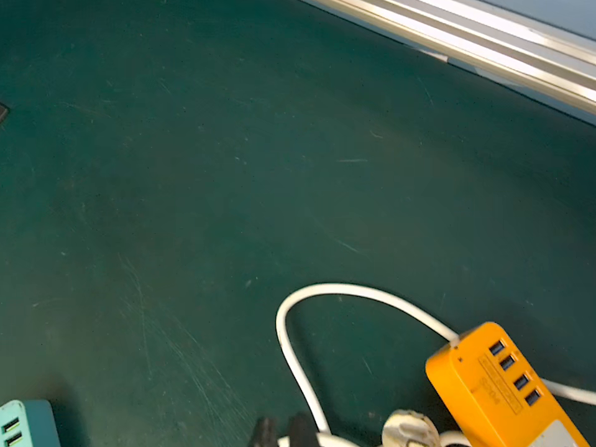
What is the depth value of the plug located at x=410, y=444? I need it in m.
Around 0.260 meters
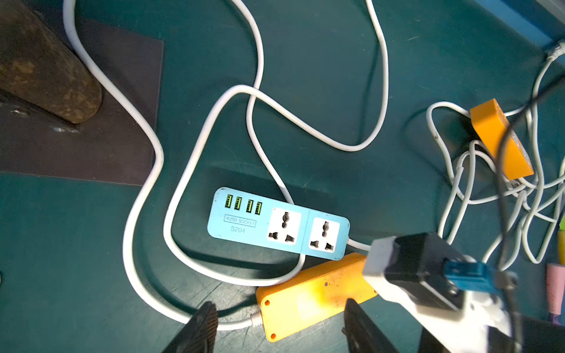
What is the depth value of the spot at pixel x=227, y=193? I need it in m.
Around 0.187 meters
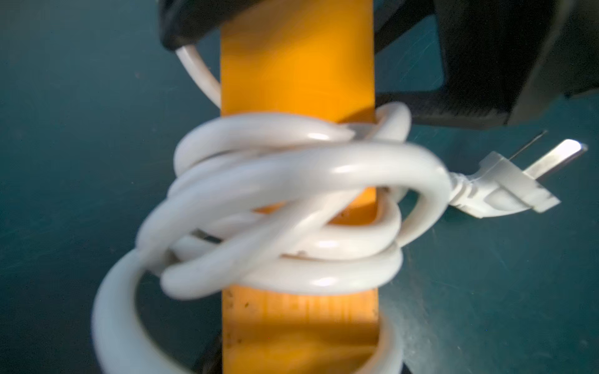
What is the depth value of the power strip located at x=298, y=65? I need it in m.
Around 0.061 meters
